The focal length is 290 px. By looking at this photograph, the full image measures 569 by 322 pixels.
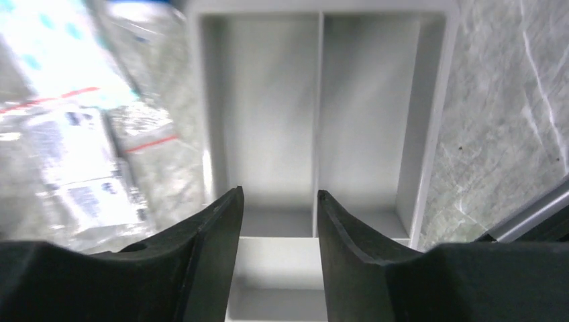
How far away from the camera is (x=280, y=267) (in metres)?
0.25

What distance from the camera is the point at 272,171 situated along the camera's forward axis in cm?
22.1

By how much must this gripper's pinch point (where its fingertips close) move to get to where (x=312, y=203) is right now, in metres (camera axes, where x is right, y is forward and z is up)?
(0.023, 0.080, -0.016)

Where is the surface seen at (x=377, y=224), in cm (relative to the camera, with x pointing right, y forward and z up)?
(6.5, 21.6, -4.8)

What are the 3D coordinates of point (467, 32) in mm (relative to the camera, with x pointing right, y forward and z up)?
(113, 184, 81)

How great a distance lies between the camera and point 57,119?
0.678 ft

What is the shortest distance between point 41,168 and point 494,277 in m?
0.29

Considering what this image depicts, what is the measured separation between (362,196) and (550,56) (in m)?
0.15

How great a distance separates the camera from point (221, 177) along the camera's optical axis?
0.21 m

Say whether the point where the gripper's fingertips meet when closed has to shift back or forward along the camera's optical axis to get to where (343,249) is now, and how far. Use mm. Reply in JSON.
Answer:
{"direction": "back", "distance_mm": 73}

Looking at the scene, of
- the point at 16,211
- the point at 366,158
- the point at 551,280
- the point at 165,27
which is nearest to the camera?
the point at 551,280

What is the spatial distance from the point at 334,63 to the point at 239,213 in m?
0.12

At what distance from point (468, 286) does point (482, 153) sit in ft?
0.72

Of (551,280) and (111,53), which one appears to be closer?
(551,280)

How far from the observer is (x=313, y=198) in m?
0.22

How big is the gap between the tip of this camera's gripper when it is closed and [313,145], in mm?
73

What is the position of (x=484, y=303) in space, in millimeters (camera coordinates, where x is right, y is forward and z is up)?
(20, 29, -15)

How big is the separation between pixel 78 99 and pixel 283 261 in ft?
0.65

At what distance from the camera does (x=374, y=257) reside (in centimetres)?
6.5

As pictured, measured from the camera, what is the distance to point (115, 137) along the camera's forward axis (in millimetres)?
213

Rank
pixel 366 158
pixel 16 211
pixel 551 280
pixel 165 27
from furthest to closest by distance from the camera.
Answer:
pixel 16 211 → pixel 366 158 → pixel 165 27 → pixel 551 280

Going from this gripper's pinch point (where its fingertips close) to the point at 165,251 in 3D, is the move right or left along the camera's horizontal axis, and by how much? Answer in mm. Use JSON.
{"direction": "left", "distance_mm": 24}

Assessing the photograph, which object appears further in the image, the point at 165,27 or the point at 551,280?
the point at 165,27

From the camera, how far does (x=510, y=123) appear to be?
0.20 meters

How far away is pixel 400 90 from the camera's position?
19.9 cm

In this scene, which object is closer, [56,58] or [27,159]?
[56,58]

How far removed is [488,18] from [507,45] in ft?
0.07
